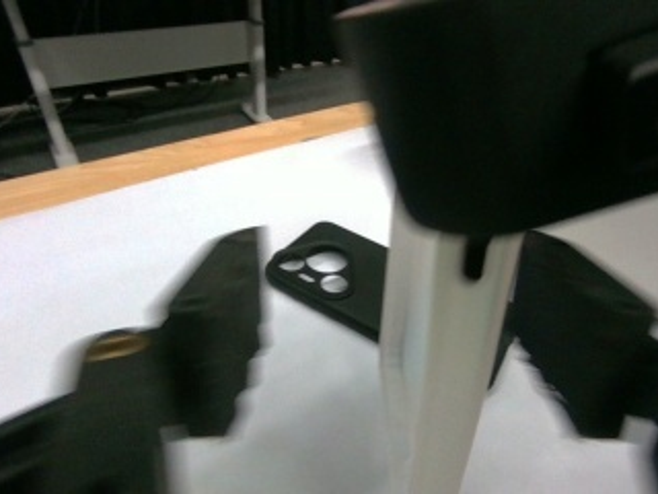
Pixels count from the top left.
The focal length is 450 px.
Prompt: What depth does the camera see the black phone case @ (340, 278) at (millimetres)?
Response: The black phone case @ (340, 278) sits about 304 mm away.

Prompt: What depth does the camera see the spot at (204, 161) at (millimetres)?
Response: The spot at (204, 161) sits about 472 mm away.

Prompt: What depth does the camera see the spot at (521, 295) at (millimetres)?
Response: The spot at (521, 295) sits about 110 mm away.

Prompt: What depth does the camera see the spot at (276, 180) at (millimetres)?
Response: The spot at (276, 180) sits about 413 mm away.

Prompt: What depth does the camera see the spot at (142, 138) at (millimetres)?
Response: The spot at (142, 138) sits about 1770 mm away.

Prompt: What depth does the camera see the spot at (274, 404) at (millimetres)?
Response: The spot at (274, 404) sits about 239 mm away.

